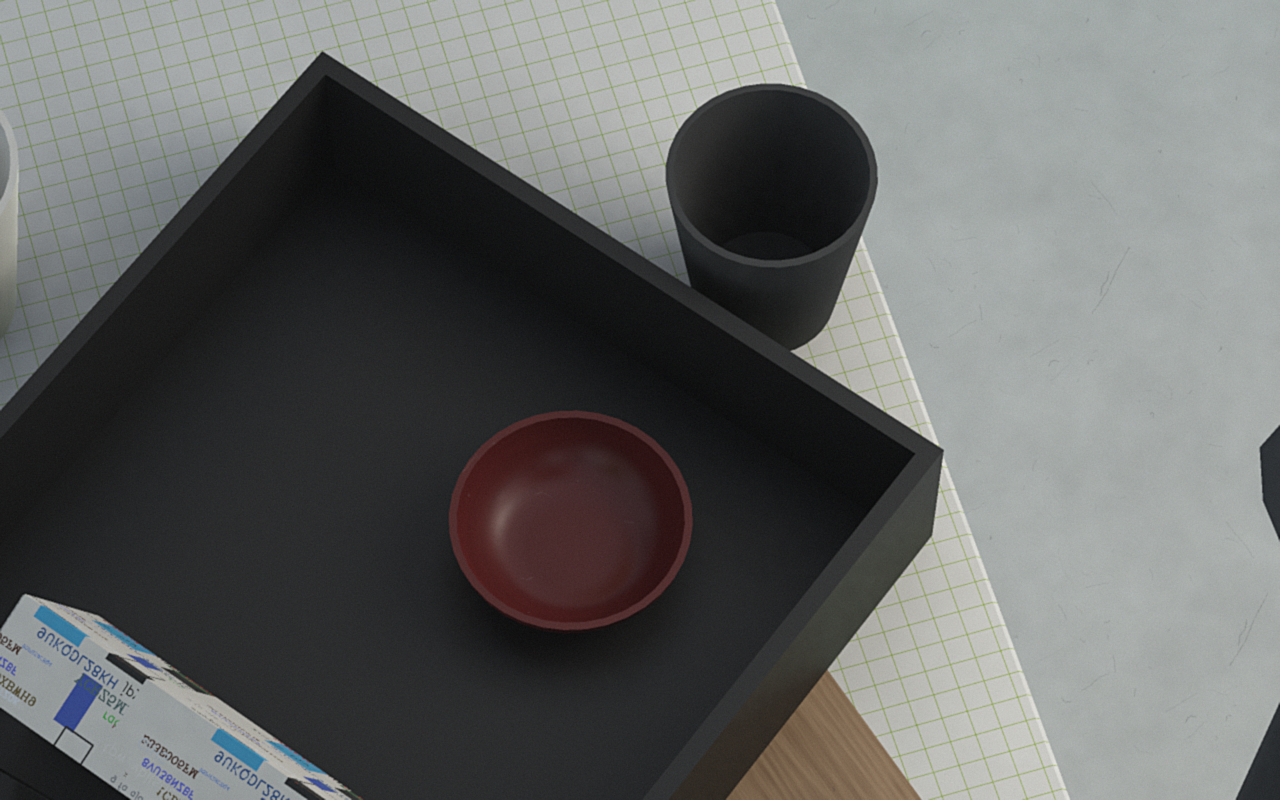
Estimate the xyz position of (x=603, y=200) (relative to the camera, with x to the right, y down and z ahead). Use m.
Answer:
(-0.015, -0.082, 1.925)

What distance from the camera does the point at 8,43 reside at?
1958mm

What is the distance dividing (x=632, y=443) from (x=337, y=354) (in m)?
0.131

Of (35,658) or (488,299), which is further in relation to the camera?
(488,299)

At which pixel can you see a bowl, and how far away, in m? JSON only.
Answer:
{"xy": [570, 521], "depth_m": 1.849}

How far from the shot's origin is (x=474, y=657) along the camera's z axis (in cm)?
182.6

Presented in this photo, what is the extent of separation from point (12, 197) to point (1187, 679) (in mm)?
1100

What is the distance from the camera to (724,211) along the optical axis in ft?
6.214

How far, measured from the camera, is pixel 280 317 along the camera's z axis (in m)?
1.895

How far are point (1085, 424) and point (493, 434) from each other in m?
0.980

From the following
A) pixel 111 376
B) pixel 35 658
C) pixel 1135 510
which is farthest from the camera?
pixel 1135 510

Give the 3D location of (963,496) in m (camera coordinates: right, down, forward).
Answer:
(0.191, 0.057, 2.774)

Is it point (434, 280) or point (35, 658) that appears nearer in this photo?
point (35, 658)

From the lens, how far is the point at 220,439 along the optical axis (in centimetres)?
186.9

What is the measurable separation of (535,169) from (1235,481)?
94.6 cm

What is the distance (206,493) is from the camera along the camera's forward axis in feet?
6.096

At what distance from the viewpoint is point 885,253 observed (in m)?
2.849

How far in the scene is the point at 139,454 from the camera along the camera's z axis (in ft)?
6.122
